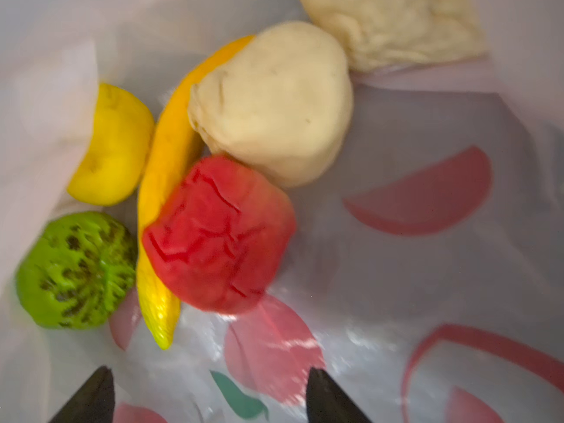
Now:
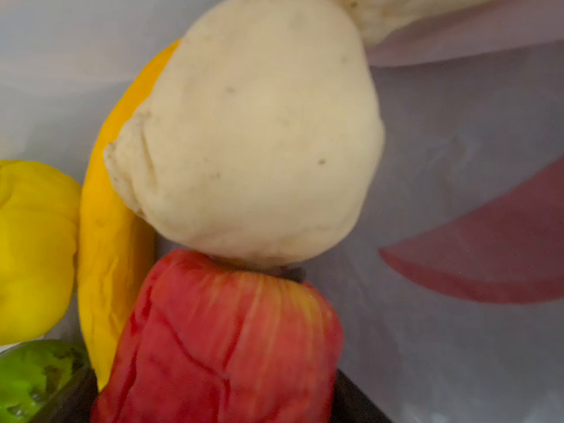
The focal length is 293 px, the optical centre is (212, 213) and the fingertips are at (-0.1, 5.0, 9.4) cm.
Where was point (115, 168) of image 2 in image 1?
[197, 98]
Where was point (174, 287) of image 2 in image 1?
[217, 164]
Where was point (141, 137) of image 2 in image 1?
[219, 84]
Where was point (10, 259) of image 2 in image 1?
[115, 140]
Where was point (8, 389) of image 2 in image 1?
[87, 225]
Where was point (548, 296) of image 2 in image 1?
[426, 232]
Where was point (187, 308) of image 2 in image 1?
[224, 175]
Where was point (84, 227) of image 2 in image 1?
[156, 139]
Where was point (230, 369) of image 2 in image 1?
[242, 205]
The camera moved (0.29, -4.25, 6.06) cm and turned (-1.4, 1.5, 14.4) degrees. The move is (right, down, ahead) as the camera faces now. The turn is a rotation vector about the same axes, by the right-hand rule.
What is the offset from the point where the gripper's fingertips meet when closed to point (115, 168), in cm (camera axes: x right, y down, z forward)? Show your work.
In image 1: (197, 98)
Lens distortion: small, but non-square pixels can throw off triangulation
Depth ≈ 8.5 cm
Right of the camera = (x − centre x) × depth / focal length = (115 − 212) × 8.5 / 293 = -2.8 cm
Down from the camera = (y − centre y) × depth / focal length = (168 − 213) × 8.5 / 293 = -1.3 cm
From the fingertips = (right, down, depth) − fingertips = (-2.8, -1.3, 8.5) − (-0.1, 5.0, 9.4) = (-2.7, -6.3, -0.9) cm
Between the fingers? no
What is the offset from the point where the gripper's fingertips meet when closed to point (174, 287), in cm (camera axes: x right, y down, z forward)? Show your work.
In image 1: (217, 164)
Lens distortion: small, but non-square pixels can throw off triangulation
Depth ≈ 7.8 cm
Right of the camera ≈ -1.0 cm
Down from the camera ≈ 1.8 cm
From the fingertips = (right, down, depth) − fingertips = (-1.0, 1.8, 7.8) − (-0.1, 5.0, 9.4) = (-0.9, -3.2, -1.6) cm
Between the fingers? no
